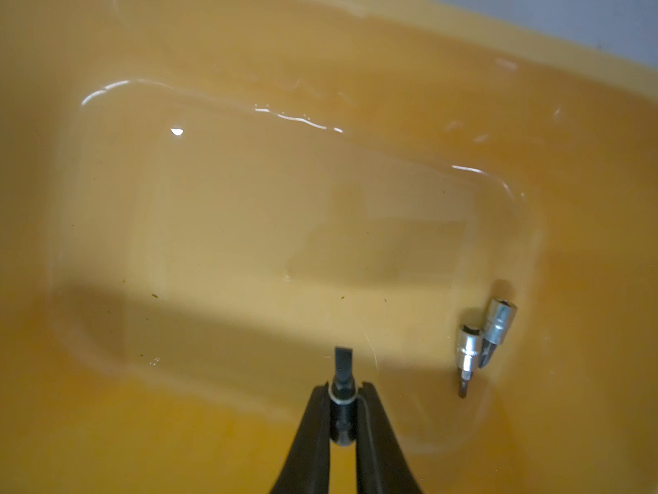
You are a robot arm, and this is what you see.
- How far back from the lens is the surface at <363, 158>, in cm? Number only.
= 12.1
